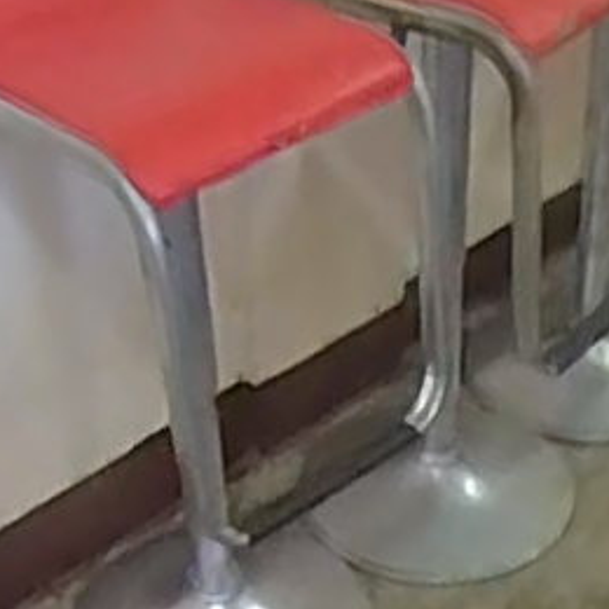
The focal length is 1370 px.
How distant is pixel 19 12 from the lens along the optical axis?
1.475m

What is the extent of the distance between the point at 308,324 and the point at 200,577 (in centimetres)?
50.8

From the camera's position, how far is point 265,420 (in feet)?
6.605

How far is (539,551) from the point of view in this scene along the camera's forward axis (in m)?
1.831

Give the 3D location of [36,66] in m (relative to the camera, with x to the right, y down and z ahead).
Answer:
(-0.283, -0.249, 1.475)

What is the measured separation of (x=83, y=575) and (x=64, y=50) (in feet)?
2.225

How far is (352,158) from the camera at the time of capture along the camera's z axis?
6.282ft

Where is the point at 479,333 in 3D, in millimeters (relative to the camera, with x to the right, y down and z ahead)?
(277, 48, 2196)

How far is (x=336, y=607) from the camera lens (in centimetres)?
170.4

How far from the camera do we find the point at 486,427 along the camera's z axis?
83.20 inches

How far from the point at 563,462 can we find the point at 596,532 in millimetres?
136

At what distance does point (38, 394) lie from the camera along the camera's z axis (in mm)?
1679

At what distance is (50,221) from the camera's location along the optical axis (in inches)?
63.64

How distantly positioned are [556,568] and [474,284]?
50.4 cm

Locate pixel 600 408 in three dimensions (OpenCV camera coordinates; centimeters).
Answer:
(44.7, 15.8, 207.6)

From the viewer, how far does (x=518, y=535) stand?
1.843 meters
